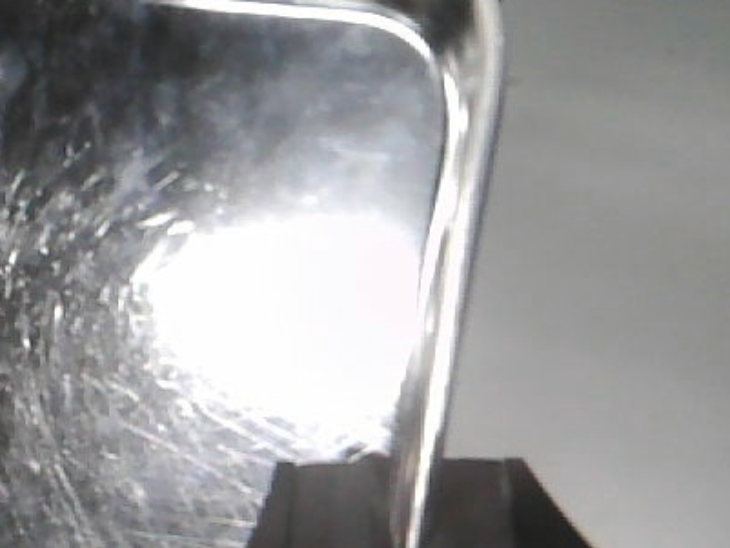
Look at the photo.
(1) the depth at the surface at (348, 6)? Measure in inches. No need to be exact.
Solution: ~7in
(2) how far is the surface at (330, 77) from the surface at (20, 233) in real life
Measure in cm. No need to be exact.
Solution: ~7cm
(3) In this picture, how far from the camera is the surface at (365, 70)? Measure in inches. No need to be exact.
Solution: ~7in
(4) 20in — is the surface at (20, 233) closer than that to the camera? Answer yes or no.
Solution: Yes
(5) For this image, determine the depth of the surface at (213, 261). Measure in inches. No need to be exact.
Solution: ~7in
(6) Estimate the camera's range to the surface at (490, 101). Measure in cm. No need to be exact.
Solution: ~17cm
